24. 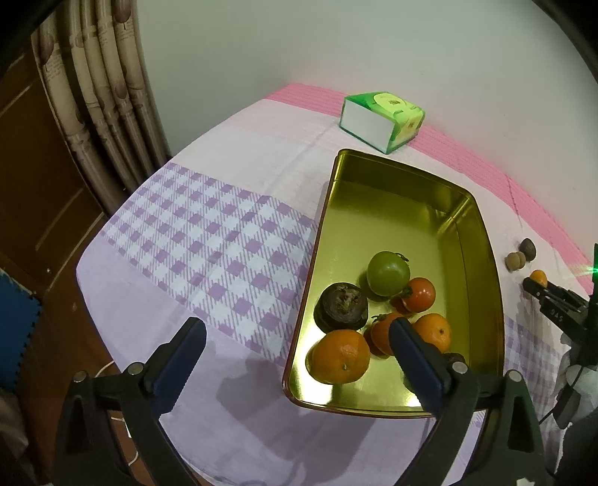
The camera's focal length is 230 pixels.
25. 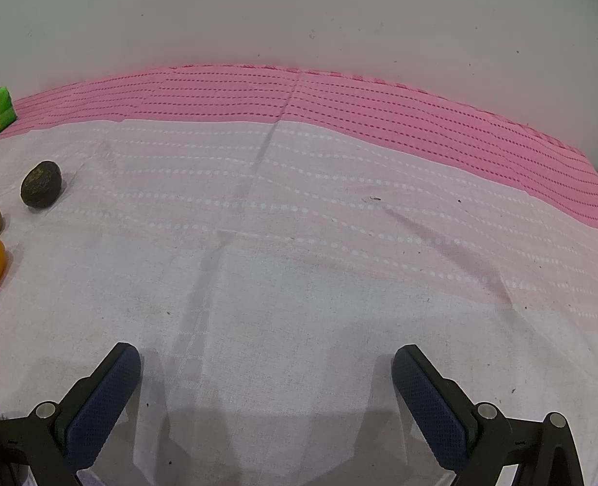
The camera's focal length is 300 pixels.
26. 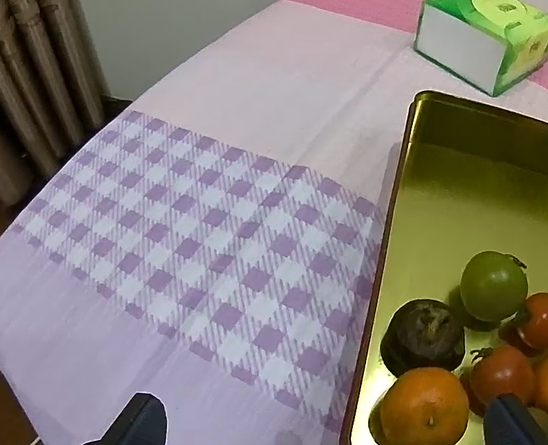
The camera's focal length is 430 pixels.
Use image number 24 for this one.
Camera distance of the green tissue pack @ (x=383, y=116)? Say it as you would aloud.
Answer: twenty-seven centimetres
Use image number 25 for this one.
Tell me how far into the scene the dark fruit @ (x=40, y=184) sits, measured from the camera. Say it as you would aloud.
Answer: fourteen centimetres
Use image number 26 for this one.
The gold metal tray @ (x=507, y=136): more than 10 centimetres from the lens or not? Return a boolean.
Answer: true
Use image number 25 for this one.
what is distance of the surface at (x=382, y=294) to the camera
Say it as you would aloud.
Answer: thirteen centimetres
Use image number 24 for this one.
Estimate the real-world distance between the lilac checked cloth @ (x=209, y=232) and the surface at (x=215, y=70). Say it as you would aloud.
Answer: sixty-two centimetres
